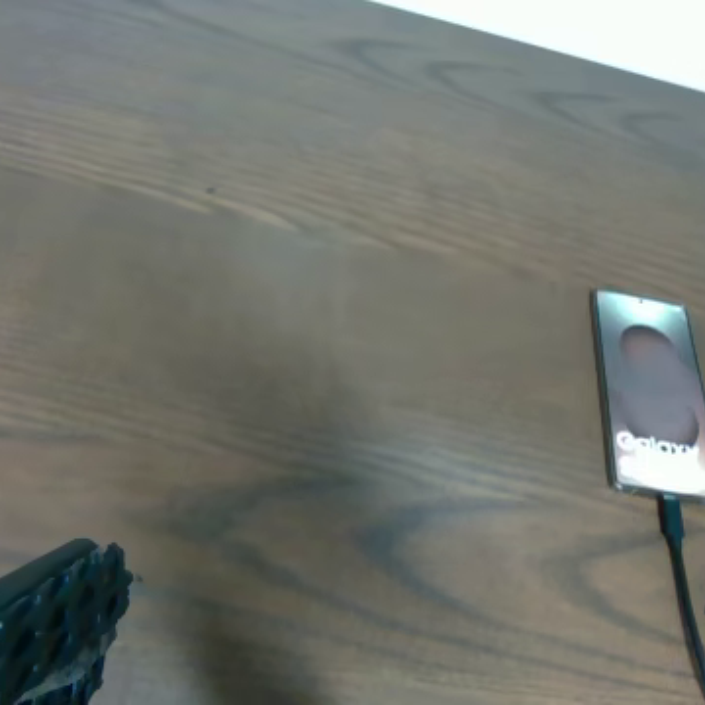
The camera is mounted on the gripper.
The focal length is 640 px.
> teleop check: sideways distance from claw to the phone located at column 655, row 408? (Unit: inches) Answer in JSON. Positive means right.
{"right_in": 6.3}
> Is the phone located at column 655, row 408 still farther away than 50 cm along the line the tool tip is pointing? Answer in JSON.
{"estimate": false}
